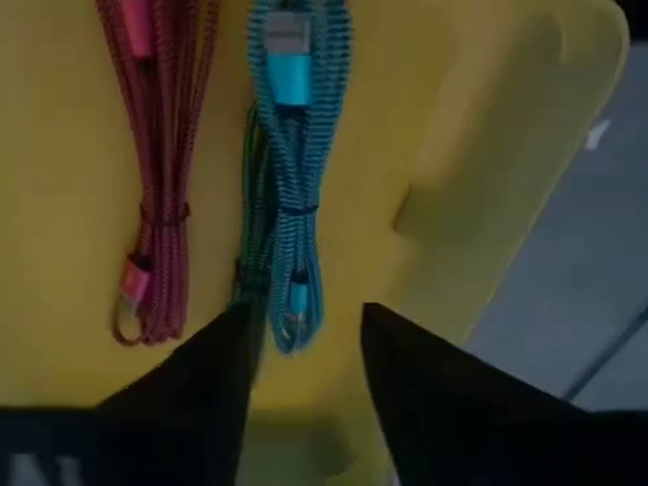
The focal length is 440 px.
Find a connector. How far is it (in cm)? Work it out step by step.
Position in the image: (285, 34)
Edges: (266, 58), (309, 58)
Span in the image = 309 − 266 = 43 px
Real span ≈ 1.3 cm
Depth = focal length × real span / span in the image = 440 × 1.3 / 43 = 13.3 cm
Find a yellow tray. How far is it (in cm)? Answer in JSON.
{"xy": [486, 74], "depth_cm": 18.6}
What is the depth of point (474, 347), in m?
0.291
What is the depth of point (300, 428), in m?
0.277
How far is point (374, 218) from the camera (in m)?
0.215
